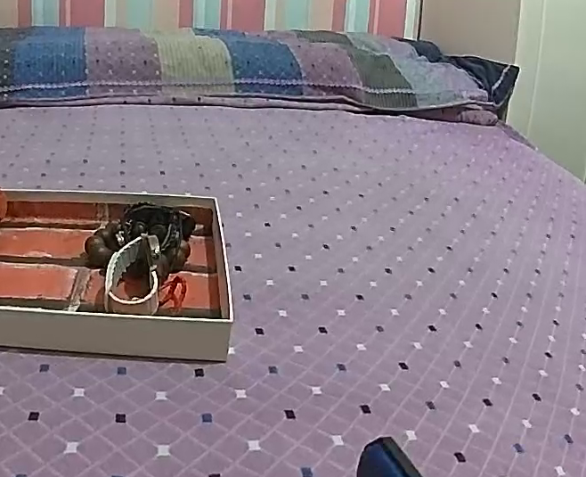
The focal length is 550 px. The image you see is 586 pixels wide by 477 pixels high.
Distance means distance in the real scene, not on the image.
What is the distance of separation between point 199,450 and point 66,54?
3.444ft

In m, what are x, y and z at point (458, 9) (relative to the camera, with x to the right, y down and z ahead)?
(0.584, -0.737, 1.653)

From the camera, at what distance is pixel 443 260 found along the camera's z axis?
0.598 meters

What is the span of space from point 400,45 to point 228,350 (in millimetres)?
1516

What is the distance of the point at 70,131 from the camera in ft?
2.934

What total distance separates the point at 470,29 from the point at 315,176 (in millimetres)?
1135

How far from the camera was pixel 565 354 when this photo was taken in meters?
0.460

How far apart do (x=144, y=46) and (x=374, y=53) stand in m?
0.635

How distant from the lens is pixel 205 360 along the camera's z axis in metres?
0.374

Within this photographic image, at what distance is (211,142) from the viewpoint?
0.912m

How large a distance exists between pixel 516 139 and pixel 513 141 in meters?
0.053

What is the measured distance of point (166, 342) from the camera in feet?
1.188

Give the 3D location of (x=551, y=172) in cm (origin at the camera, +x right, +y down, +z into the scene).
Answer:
(58.3, -15.1, 111.9)

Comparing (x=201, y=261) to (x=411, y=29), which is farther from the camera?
(x=411, y=29)

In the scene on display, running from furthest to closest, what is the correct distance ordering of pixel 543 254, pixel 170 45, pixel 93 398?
pixel 170 45 > pixel 543 254 > pixel 93 398

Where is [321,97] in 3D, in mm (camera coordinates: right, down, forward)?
(77, -326, 1270)

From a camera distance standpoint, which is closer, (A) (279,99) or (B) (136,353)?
(B) (136,353)

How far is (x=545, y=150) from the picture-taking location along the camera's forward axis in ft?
5.043

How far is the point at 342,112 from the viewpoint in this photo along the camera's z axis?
4.182 feet

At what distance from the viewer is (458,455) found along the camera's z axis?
325 mm

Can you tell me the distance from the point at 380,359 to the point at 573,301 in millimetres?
298

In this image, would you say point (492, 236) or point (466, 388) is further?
point (492, 236)

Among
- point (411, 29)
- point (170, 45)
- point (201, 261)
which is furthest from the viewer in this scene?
point (411, 29)
